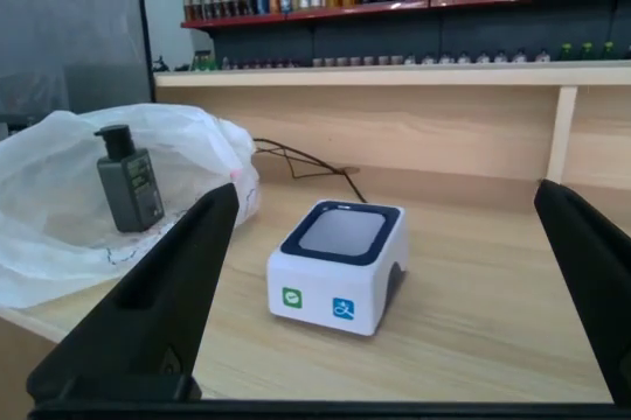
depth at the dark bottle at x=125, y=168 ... 0.48 meters
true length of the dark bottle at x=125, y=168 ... 0.14 meters
